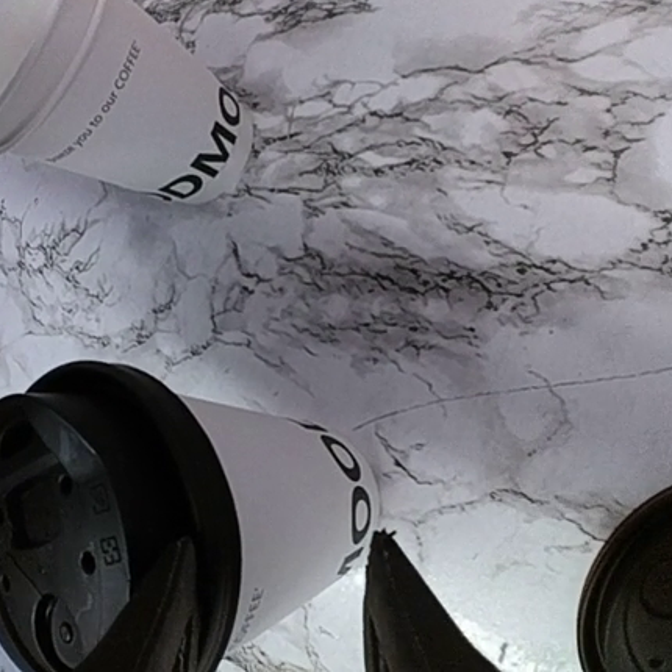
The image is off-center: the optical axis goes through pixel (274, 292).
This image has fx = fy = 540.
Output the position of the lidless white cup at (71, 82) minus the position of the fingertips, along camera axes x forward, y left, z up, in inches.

(2.9, 2.8, 4.9)

